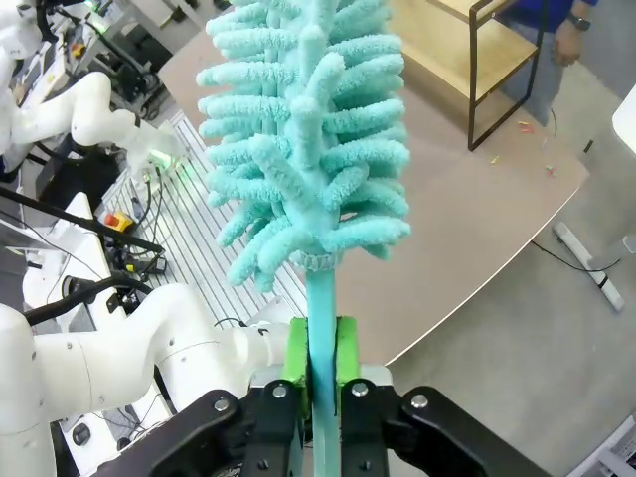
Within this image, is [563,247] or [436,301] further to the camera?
[563,247]

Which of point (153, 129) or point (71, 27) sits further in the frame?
point (71, 27)

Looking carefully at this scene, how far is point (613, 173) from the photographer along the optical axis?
129.7cm

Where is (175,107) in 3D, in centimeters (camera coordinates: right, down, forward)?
(-100.6, -97.5, 227.5)

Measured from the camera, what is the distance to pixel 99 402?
1.168 ft

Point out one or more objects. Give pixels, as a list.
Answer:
- fluffy teal duster (309,130)

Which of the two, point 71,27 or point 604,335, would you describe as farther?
point 71,27

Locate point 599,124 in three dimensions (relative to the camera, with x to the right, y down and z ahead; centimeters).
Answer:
(145.3, -62.4, 136.4)

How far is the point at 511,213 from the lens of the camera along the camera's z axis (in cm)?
60.8

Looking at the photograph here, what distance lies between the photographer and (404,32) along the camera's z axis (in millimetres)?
592

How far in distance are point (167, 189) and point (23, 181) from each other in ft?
12.054

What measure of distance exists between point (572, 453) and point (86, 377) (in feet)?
5.539

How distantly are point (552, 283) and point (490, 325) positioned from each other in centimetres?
32.6

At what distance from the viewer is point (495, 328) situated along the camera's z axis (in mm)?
1327

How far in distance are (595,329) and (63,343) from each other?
1.699 m

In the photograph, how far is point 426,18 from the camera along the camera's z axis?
0.584 meters

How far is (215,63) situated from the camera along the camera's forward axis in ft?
3.246

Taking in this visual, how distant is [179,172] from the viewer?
112.2cm
